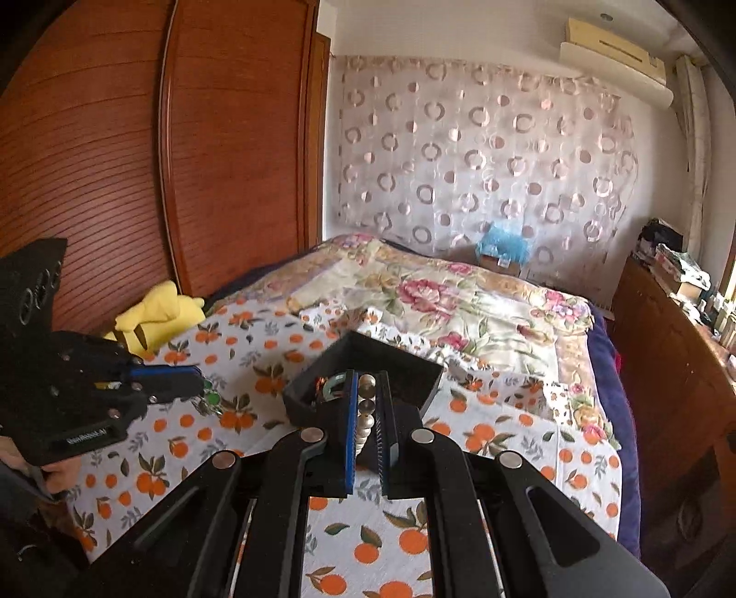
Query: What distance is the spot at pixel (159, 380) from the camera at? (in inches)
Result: Around 5.5 in
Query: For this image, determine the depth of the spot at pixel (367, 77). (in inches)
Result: Around 64.1 in
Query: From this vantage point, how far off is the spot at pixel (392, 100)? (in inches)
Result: Around 65.4 in
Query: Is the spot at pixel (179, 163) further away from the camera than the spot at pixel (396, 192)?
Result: No
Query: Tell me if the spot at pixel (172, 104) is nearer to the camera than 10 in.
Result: No
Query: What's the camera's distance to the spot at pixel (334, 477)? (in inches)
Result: Around 2.6 in
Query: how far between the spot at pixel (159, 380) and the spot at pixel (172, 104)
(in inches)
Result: Around 36.4 in
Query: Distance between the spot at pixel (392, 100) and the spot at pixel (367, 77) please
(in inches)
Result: Around 11.8 in
